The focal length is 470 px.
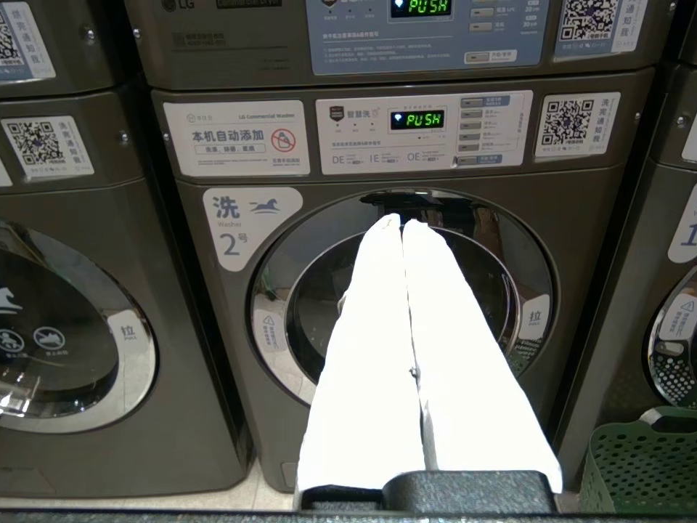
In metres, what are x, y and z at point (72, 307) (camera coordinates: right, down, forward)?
(-0.495, 0.083, 0.859)

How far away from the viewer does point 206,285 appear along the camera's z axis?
84.4 centimetres

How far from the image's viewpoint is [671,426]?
3.070 ft

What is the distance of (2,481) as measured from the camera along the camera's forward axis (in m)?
1.189

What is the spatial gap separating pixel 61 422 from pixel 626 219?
116.5 cm

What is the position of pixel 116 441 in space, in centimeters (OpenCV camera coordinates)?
(-52.0, 40.3, 106.8)

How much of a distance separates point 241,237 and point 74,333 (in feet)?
1.347

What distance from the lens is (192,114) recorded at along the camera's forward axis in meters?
0.639

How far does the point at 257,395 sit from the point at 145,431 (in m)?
0.288

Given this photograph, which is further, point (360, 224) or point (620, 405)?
point (620, 405)

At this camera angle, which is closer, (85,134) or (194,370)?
(85,134)

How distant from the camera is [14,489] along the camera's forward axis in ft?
3.949

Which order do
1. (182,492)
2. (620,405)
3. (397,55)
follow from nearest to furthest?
(397,55), (620,405), (182,492)

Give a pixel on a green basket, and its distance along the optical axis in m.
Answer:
(685, 472), 1.005 m

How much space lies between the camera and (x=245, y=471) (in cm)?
120.3

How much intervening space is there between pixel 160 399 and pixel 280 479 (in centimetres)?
36.5

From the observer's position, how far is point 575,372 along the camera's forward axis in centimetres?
97.7

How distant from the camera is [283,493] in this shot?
1189 millimetres
